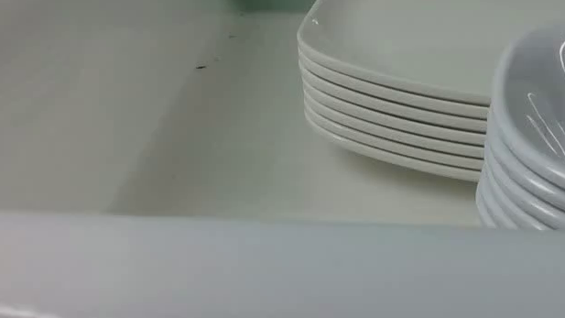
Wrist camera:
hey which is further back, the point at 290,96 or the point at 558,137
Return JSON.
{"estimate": "point at 290,96"}
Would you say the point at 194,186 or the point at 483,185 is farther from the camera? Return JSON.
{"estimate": "point at 194,186"}
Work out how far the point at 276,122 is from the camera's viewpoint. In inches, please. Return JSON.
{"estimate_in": 19.1}
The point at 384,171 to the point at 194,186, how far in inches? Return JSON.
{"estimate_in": 3.9}
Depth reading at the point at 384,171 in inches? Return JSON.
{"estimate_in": 16.8}
